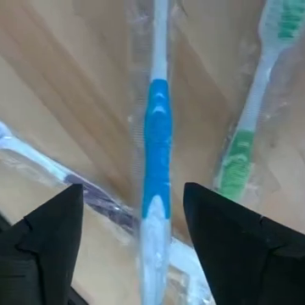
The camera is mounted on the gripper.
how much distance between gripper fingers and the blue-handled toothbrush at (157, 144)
2.3 cm
